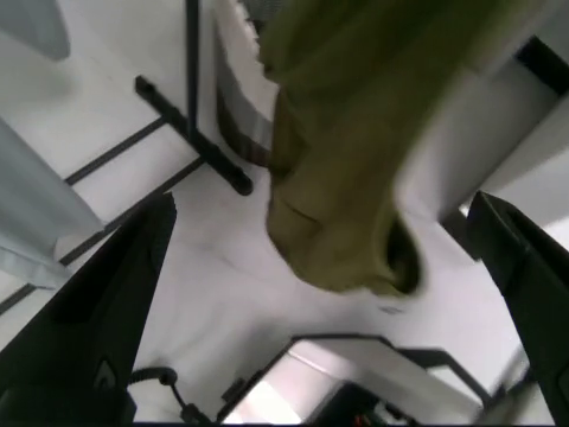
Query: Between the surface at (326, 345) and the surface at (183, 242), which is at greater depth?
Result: The surface at (183, 242)
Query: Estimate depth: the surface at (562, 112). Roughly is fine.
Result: 1047 millimeters
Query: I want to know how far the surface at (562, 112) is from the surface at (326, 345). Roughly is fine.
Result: 971 millimeters
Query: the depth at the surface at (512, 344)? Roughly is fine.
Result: 939 millimeters
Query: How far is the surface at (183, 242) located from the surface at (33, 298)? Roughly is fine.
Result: 306 millimeters
